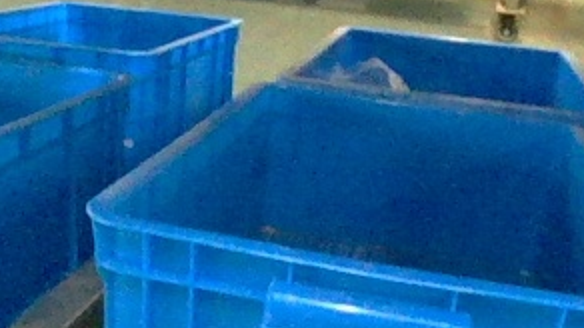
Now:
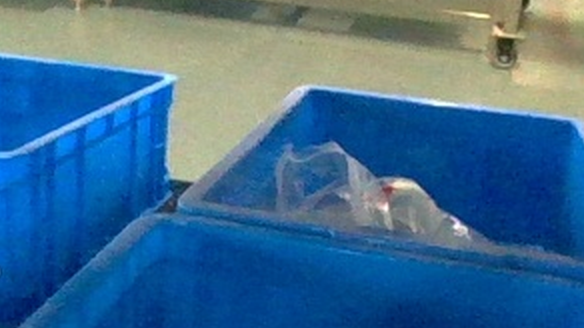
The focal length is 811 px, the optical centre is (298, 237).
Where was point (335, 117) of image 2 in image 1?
[370, 51]
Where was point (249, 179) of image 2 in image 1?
[315, 78]
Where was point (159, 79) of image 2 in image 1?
[227, 21]
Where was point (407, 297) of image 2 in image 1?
[438, 137]
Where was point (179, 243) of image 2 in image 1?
[281, 100]
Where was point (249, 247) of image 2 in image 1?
[328, 104]
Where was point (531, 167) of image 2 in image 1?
[527, 88]
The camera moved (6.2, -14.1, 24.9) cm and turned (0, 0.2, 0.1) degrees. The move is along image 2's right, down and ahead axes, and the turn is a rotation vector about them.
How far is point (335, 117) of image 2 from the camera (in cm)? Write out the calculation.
Match in image 1: (370, 51)
Lens distortion: small
With the camera's turn undone = (370, 51) rotated by (0, -0.2, -0.1) degrees = (367, 51)
Parallax in y = 51 − 117 = -66 px
Pixels from centre = 51 − 237 = -186 px
Depth = (focal length × move down − pixels from centre × move ahead) / parallax = (811 × (-14.1) − (-186) × 24.9) / (-66) = (-11435.1 − (-4631.4)) / (-66) = -6803.7 / (-66) = 103.1 cm
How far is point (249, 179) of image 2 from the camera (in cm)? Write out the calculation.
Match in image 1: (315, 78)
Lens distortion: small
With the camera's turn undone = (315, 78) rotated by (0, -0.2, -0.1) degrees = (312, 78)
Parallax in y = 78 − 179 = -101 px
Pixels from centre = 78 − 237 = -159 px
Depth = (focal length × move down − pixels from centre × move ahead) / parallax = (811 × (-14.1) − (-159) × 24.9) / (-101) = (-11435.1 − (-3959.1)) / (-101) = -7476 / (-101) = 74.0 cm
